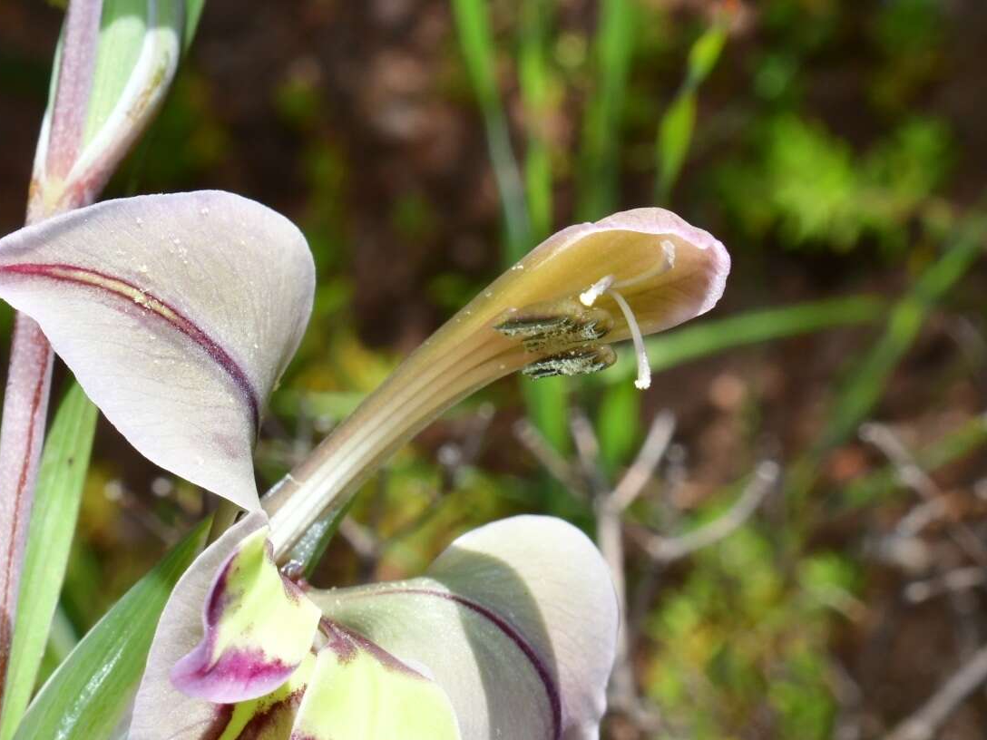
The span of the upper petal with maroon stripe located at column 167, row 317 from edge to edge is 19 mm.
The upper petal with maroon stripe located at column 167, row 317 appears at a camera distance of 143 mm.
